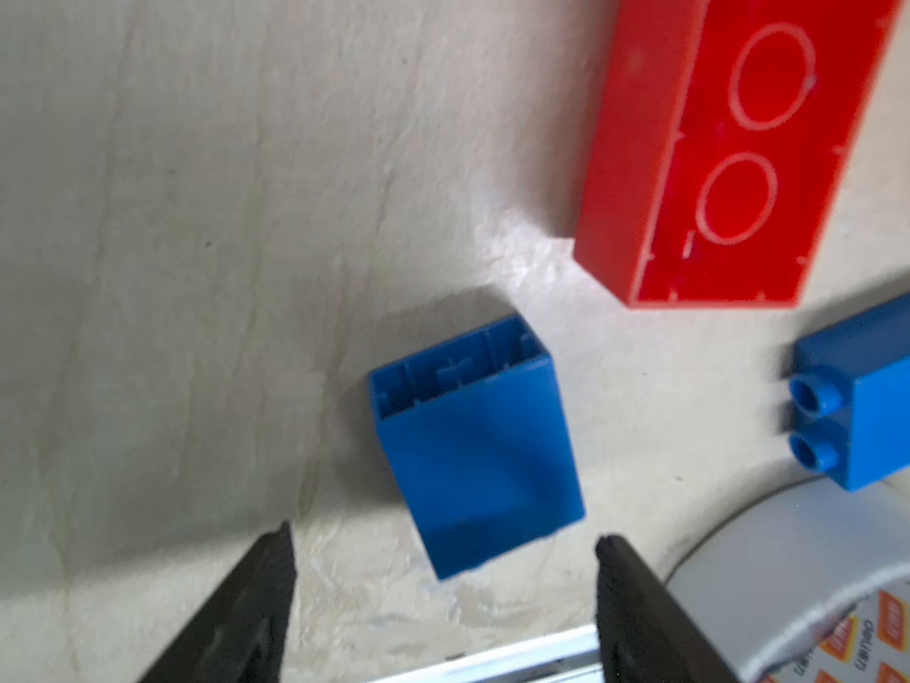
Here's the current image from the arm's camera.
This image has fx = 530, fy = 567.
For someone opposite the camera, to bring the long red brick at x=755, y=81 closer to the small blue plastic brick at x=476, y=448, should I say move it to your right or left? right
If the wrist rolled 180 degrees so the camera is upside down, would the small blue plastic brick at x=476, y=448 show up to the left or right of the long red brick at x=755, y=81? right
